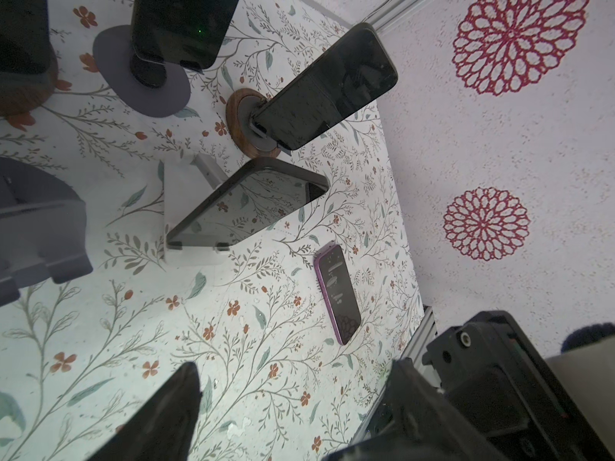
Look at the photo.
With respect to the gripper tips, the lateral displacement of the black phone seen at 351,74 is 55 mm right.
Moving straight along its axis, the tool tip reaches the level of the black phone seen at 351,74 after 216 mm.
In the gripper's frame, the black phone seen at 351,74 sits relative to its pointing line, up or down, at 100 mm up.
